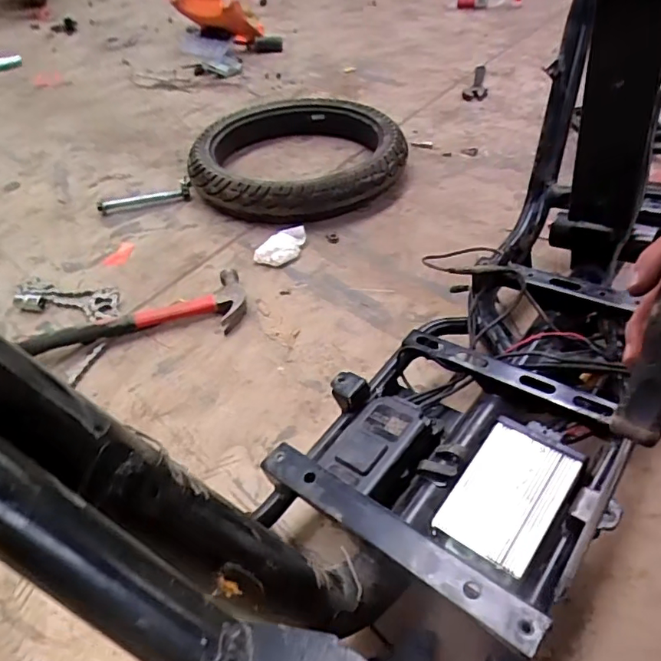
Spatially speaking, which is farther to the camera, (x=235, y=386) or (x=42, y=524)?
(x=235, y=386)

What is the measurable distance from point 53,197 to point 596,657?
3.200ft

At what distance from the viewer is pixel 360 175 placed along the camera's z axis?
0.79 metres

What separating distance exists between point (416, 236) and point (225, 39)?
0.96 m

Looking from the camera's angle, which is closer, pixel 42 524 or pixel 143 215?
pixel 42 524

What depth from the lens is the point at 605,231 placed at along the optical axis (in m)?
0.51

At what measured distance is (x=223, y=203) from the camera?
803 mm

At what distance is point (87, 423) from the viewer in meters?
0.15

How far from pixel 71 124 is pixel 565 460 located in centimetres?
118.6

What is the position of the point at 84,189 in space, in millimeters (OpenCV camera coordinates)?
(-434, -250, 916)

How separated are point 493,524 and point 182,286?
0.52 meters

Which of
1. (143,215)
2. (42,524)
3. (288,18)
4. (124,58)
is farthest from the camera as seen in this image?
(288,18)

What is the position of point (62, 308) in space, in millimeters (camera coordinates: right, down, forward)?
(-358, -29, 692)

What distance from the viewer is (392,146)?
85.0cm

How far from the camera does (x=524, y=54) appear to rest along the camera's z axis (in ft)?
4.95

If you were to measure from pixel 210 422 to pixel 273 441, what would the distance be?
0.07 meters

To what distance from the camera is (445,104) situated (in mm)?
1202

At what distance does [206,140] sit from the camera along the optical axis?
0.90 metres

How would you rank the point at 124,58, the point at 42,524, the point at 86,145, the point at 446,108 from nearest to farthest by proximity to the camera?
the point at 42,524 → the point at 86,145 → the point at 446,108 → the point at 124,58

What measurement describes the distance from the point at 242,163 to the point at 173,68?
559 millimetres

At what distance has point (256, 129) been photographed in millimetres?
1037

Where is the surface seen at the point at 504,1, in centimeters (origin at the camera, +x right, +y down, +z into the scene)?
(72.0, -135.8, 213.7)

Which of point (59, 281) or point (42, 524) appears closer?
point (42, 524)
